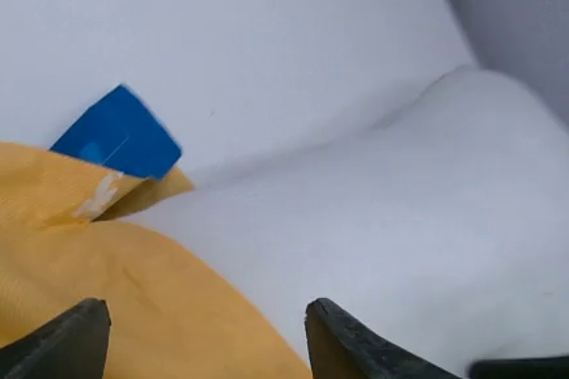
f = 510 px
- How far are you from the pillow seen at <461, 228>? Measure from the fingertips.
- 9.3 in
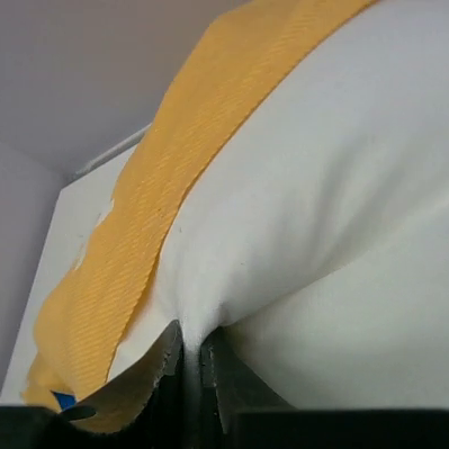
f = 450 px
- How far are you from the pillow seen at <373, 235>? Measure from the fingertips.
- 2.6 in
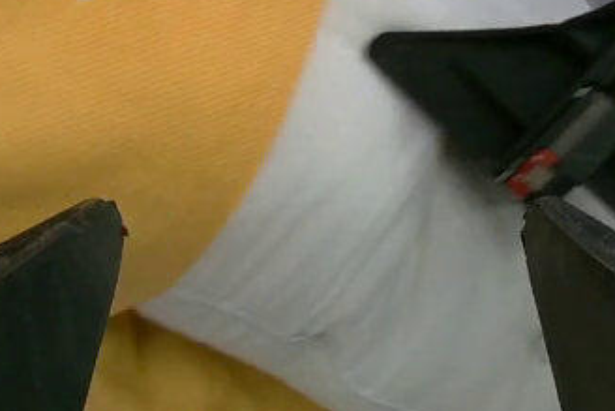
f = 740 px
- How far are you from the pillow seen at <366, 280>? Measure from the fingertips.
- 5.8 in
